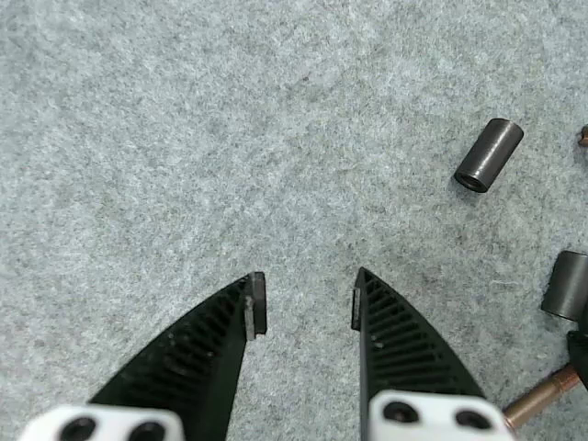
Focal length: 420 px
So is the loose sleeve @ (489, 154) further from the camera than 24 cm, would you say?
No.
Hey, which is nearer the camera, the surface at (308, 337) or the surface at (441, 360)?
surface at (441, 360)
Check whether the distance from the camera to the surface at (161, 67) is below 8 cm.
No.
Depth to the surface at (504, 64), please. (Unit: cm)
19.8
